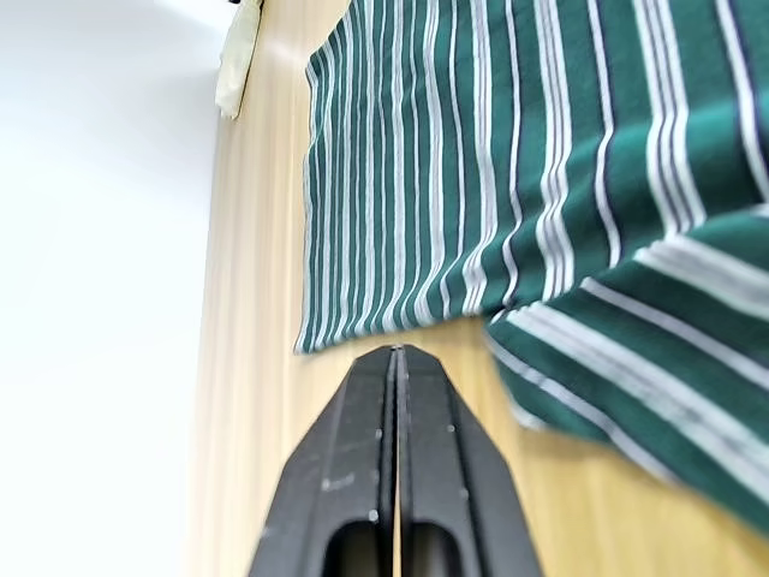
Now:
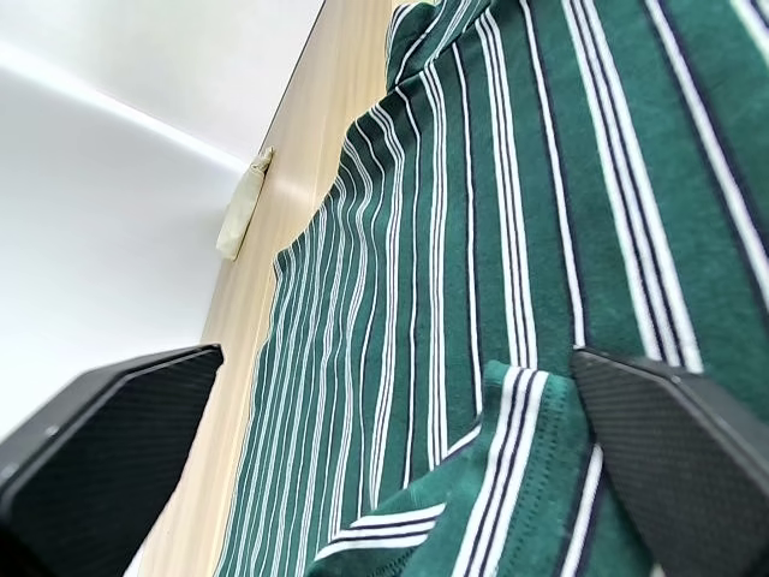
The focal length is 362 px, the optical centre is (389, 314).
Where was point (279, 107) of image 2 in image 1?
out of view
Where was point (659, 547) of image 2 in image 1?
on the gripper
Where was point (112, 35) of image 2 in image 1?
out of view
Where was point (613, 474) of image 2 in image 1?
on the gripper
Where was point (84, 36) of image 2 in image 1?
out of view
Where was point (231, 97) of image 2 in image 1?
out of view
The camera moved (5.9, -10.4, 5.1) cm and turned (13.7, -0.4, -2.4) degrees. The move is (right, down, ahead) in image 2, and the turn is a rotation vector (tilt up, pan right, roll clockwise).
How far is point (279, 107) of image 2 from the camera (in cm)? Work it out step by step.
Match in image 1: out of view, so can't triangulate
Depth by eye ≈ 83.1 cm
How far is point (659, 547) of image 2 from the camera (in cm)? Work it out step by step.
Match in image 1: it moves with the camera, so can't triangulate
Depth by eye ≈ 6.1 cm
